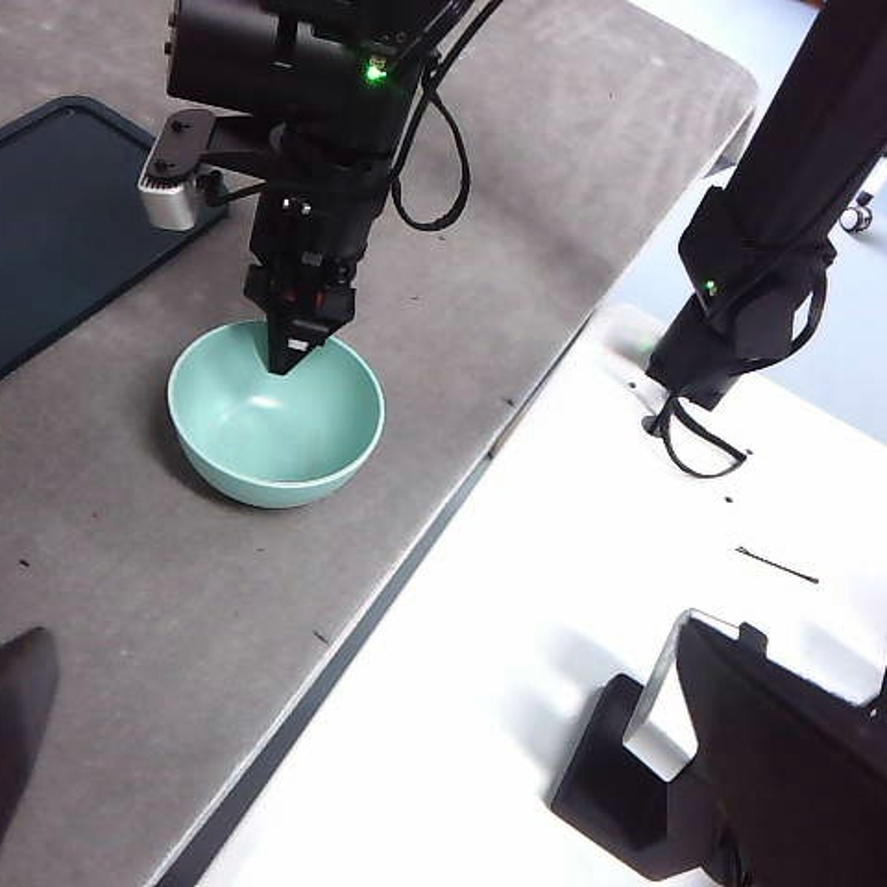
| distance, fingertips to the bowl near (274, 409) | 15.8 inches |
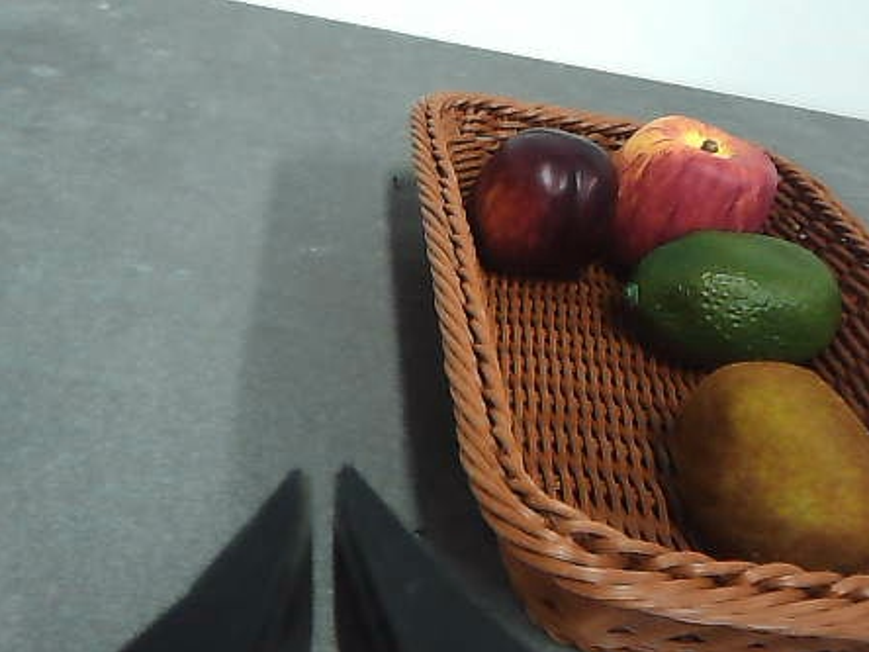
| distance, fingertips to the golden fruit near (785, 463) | 7.2 inches |
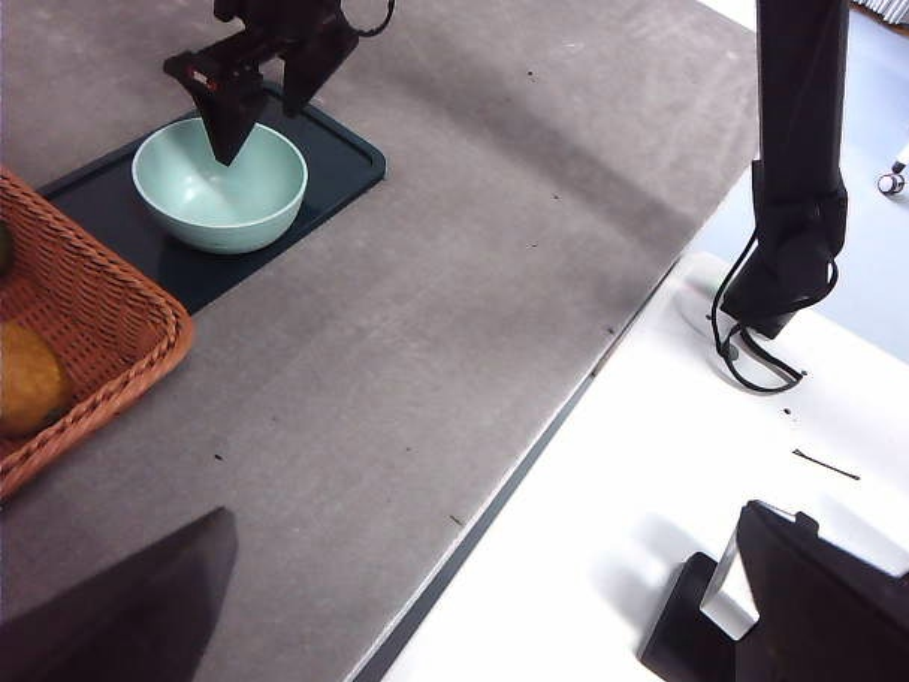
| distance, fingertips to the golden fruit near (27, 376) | 14.6 inches |
